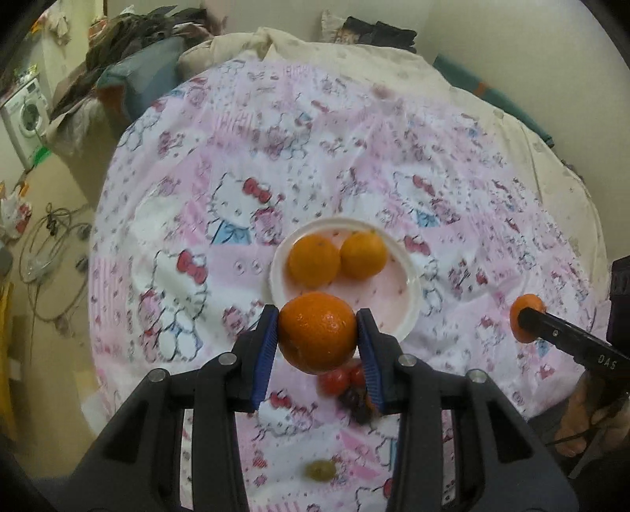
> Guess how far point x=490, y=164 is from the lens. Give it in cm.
Roughly 57.9 centimeters.
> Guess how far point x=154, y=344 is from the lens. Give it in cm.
Roughly 20.6 centimeters.
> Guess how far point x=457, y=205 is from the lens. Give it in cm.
Roughly 40.8 centimeters.
